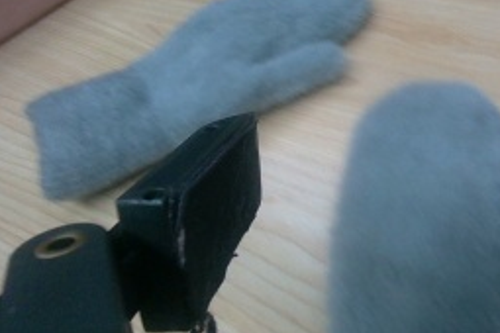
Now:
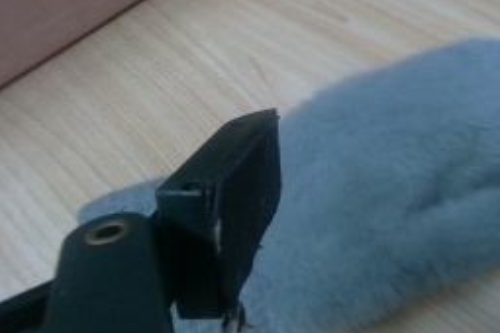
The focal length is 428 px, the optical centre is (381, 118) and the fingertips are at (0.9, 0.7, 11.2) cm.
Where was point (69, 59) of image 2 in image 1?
[4, 51]
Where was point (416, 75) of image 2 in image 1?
out of view
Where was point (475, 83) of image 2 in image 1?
out of view
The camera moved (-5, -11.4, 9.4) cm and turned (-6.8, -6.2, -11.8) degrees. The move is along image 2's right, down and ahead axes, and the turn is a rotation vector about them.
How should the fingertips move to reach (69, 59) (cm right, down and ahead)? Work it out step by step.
Match in image 1: (4, 51)
Lens distortion: small
Corrected for the turn = (4, 51) rotated by (6.8, 6.2, 11.8) degrees = (93, -63)
Shift in y = -63 - 59 = -122 px
Pixels from centre = -63 - 118 = -181 px
Depth = (focal length · move down - pixels from centre · move ahead) / shift = (428 · (-11.4) - (-181) · 9.4) / (-122) = (-4879.2 - (-1701.4)) / (-122) = -3177.8 / (-122) = 26.0 cm
Right of the camera ≈ -19.2 cm
Down from the camera ≈ -3.7 cm
From the fingertips = (right, down, depth) - fingertips = (-19.2, -3.7, 26.0) - (0.9, 0.7, 11.2) = (-20.1, -4.4, 14.8) cm
Is that point where the fingertips would close? no
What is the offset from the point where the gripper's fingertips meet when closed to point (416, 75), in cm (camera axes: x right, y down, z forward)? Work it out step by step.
Match in image 1: out of view, so can't triangulate
Depth ≈ 19.6 cm
Right of the camera = (x - centre x) · depth / focal length = (416 - 381) · 19.6 / 428 = 1.6 cm
Down from the camera = (y - centre y) · depth / focal length = (75 - 118) · 19.6 / 428 = -2.0 cm
From the fingertips = (right, down, depth) - fingertips = (1.6, -2.0, 19.6) - (0.9, 0.7, 11.2) = (0.7, -2.7, 8.4) cm
Is that point where the fingertips would close? no
